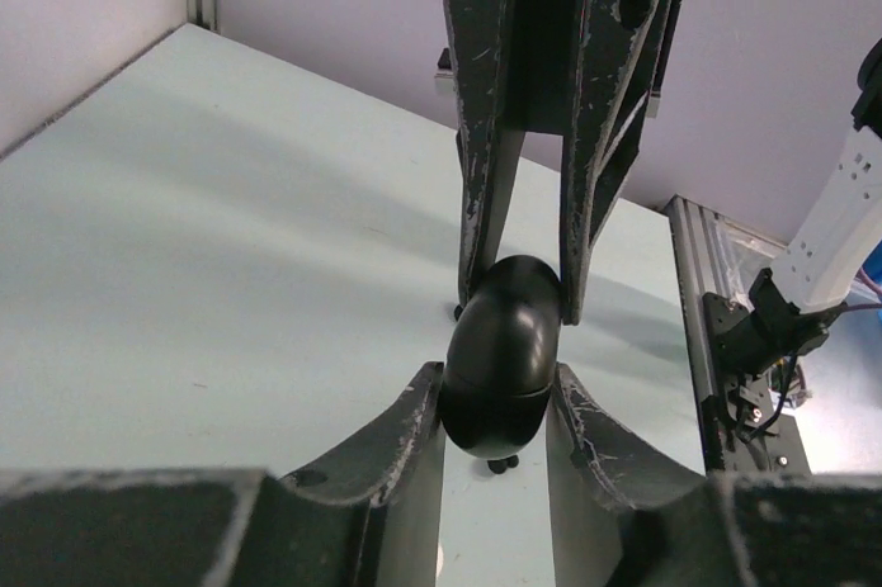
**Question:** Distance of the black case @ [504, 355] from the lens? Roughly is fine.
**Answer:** 12 centimetres

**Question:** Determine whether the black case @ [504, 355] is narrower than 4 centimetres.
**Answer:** yes

